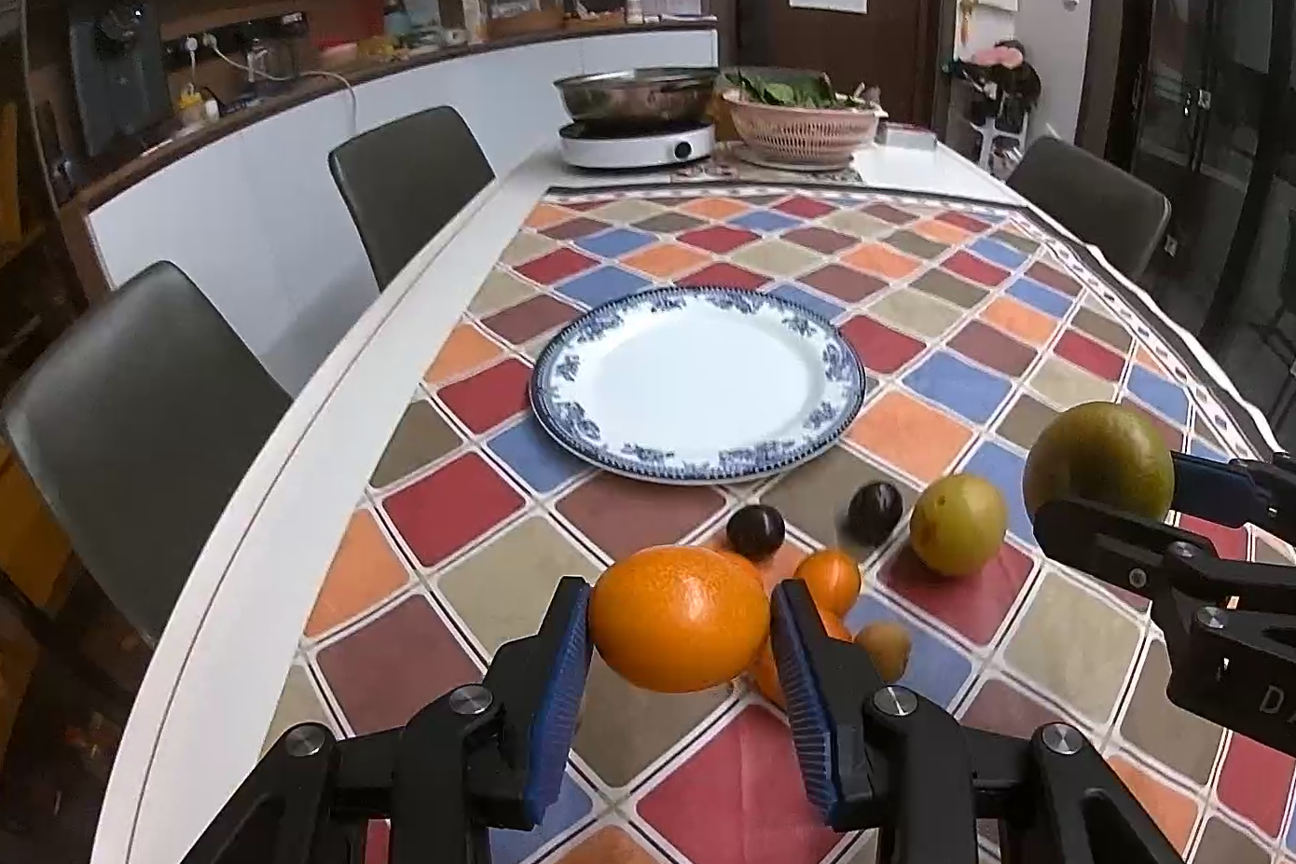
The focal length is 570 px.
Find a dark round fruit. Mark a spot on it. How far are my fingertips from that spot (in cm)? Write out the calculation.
Where the fingertips would meet: at (681, 598), depth ≈ 13.1 cm
Dark round fruit: at (758, 528), depth ≈ 26.1 cm
Ahead = object depth - fingertip depth = 26.1 - 13.1 = 13.0 cm
Right of the fingertips ≈ 3.5 cm
Down from the fingertips ≈ 0.2 cm
Distance = sqrt(ahead^2 + right^2 + down^2) = sqrt(13.0^2 + 3.5^2 + 0.2^2) = 13.5 cm
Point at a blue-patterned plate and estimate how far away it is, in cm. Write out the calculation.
Position in the image: (685, 385)
Edge pixels: (531, 384), (864, 384)
Size in pixels = 864 - 531 = 333 px
True size ≈ 21.4 cm
Distance from the camera = focal length * true size / size in pixels = 570 * 21.4 / 333 = 36.6 cm
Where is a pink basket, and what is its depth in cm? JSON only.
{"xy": [778, 132], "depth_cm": 72.3}
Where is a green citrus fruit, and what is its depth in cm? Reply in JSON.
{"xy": [959, 520], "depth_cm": 23.2}
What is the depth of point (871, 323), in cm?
43.4
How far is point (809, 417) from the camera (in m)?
0.336
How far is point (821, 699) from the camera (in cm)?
8.1
